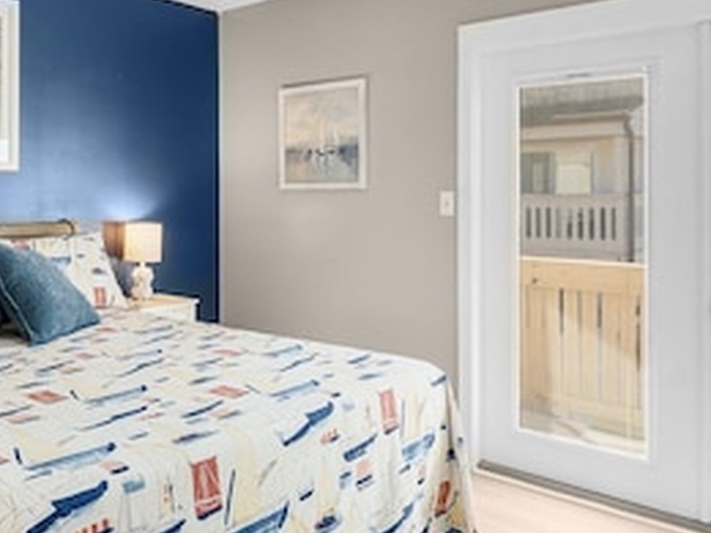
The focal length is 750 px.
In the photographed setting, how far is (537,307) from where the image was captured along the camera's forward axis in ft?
11.9

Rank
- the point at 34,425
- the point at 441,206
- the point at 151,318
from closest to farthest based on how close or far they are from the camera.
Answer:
the point at 34,425, the point at 151,318, the point at 441,206

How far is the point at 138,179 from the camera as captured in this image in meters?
4.08

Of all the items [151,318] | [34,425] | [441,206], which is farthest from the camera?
[441,206]

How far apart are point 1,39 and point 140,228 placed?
1185mm

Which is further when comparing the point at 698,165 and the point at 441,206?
the point at 441,206

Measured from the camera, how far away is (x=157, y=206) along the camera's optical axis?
13.9 feet

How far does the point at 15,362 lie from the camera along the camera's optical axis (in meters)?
2.27

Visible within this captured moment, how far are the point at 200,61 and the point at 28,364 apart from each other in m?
2.75

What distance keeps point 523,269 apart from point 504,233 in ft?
0.59

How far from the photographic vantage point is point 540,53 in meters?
3.49

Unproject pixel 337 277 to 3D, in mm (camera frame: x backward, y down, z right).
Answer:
(-4167, 52, -132)

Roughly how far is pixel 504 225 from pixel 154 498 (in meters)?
2.53

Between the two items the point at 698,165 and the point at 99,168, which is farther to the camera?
the point at 99,168

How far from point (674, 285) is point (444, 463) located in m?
1.40

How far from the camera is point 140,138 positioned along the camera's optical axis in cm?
407

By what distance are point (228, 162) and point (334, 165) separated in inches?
33.2

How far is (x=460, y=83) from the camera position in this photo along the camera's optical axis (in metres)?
3.64

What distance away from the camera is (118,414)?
5.80 feet

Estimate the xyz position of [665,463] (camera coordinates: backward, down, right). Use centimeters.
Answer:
(-337, 77, 118)

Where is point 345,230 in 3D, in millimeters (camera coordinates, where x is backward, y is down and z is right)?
(-4114, -200, -86)

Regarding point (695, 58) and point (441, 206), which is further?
point (441, 206)

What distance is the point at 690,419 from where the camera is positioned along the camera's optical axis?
130 inches
